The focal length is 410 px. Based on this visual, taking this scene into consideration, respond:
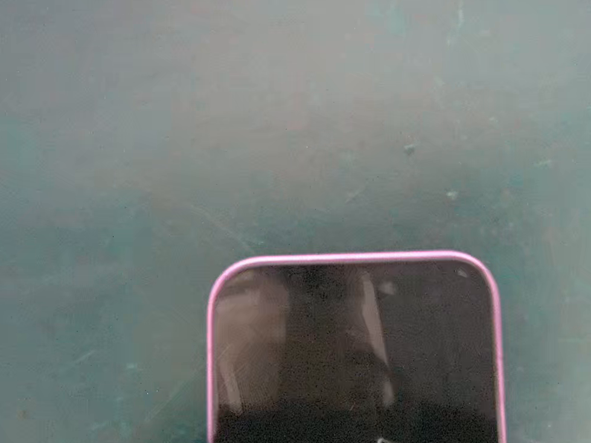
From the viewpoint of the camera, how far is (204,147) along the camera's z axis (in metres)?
0.117

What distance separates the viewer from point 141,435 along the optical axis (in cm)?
10.7

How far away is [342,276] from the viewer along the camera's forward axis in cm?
10.5

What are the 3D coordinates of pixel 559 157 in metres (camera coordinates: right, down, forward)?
(0.080, -0.018, 0.113)

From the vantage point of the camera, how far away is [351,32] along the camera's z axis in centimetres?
12.0

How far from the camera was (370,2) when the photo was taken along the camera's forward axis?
12.1 centimetres

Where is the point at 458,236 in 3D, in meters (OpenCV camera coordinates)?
(0.047, 0.004, 0.111)

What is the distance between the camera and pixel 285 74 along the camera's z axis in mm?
119

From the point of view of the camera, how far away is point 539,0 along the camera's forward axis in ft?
0.394

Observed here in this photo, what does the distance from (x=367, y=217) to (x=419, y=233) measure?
0.050 ft

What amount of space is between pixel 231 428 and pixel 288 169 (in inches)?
2.51

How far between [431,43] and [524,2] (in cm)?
3.3

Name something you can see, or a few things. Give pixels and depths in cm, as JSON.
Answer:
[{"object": "phone", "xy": [354, 376], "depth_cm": 10.1}]

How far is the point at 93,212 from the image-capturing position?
0.115 m

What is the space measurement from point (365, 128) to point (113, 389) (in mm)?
92
